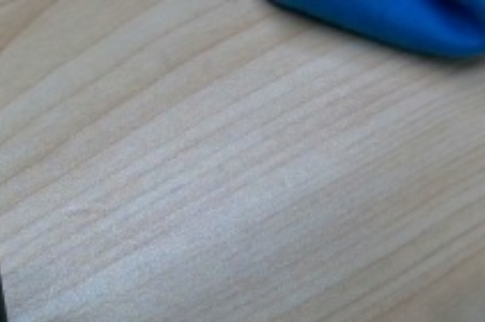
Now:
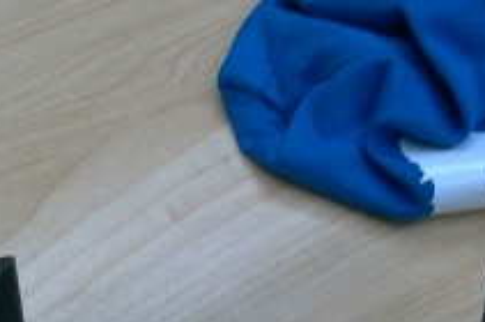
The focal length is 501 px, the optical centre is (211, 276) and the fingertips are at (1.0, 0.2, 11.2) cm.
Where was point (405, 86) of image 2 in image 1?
out of view
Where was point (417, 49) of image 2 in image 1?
out of view
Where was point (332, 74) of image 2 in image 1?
out of view
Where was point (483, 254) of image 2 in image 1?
out of view
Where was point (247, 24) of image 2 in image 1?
out of view
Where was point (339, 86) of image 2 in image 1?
out of view
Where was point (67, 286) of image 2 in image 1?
[33, 148]
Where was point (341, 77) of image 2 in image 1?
out of view
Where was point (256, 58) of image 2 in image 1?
out of view
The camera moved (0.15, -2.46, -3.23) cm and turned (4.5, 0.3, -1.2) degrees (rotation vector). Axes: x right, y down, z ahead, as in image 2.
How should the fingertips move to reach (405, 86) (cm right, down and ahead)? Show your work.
Match in image 1: out of view, so can't triangulate
Depth by eye ≈ 15.0 cm
Right of the camera = (x - centre x) * depth / focal length = (405 - 211) * 15.0 / 501 = 5.8 cm
Down from the camera = (y - centre y) * depth / focal length = (86 - 276) * 15.0 / 501 = -5.7 cm
Offset = (right, down, depth) - fingertips = (5.8, -5.7, 15.0) - (1.0, 0.2, 11.2) = (4.8, -5.9, 3.8) cm
Between the fingers? no
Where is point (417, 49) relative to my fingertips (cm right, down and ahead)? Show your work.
Match in image 1: out of view, so can't triangulate
Depth by eye ≈ 15.1 cm
Right of the camera = (x - centre x) * depth / focal length = (417 - 211) * 15.1 / 501 = 6.2 cm
Down from the camera = (y - centre y) * depth / focal length = (49 - 276) * 15.1 / 501 = -6.8 cm
Offset = (right, down, depth) - fingertips = (6.2, -6.8, 15.1) - (1.0, 0.2, 11.2) = (5.2, -7.0, 3.9) cm
Between the fingers? no
